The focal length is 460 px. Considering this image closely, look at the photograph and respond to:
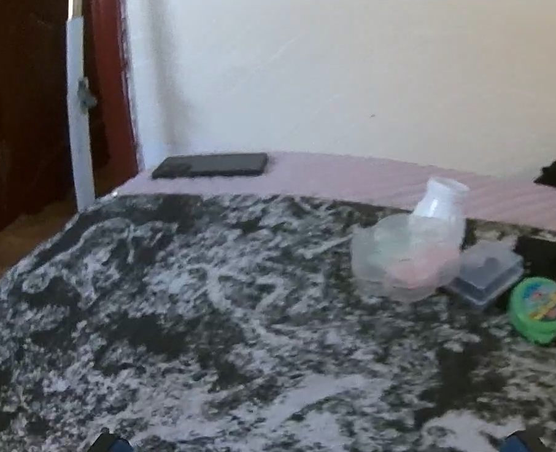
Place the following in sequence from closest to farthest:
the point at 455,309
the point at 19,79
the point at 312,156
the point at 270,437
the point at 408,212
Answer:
the point at 270,437, the point at 455,309, the point at 408,212, the point at 312,156, the point at 19,79

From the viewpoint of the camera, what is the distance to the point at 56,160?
5.519ft

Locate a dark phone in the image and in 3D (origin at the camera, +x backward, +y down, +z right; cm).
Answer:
(213, 166), at (-65.5, -8.7, -9.3)

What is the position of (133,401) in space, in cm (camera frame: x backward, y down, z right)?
(-28.4, 11.5, -10.1)

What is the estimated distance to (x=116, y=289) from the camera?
0.40 meters

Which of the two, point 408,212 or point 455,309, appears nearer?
point 455,309

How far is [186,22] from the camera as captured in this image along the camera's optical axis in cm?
77.3

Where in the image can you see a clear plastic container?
(403, 256)

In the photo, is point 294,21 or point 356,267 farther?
point 294,21

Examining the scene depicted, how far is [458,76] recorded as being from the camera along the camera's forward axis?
66.4 centimetres

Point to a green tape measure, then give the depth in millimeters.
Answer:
(544, 311), 321 millimeters

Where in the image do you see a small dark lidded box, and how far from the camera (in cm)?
(486, 271), 36.6 cm

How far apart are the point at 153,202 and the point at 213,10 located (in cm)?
40.4

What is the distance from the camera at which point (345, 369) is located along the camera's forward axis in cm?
30.6

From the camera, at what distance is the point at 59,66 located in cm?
156.2

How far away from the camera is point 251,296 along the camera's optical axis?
1.259ft

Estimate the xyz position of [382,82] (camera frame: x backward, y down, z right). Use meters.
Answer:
(-0.712, -0.238, 0.165)

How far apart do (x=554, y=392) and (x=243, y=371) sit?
22.8 cm

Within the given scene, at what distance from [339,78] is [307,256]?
416 mm

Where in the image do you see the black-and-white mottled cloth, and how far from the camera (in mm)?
(228, 379), 301 mm

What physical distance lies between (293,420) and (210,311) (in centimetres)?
12.9

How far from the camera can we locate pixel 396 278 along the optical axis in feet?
1.19
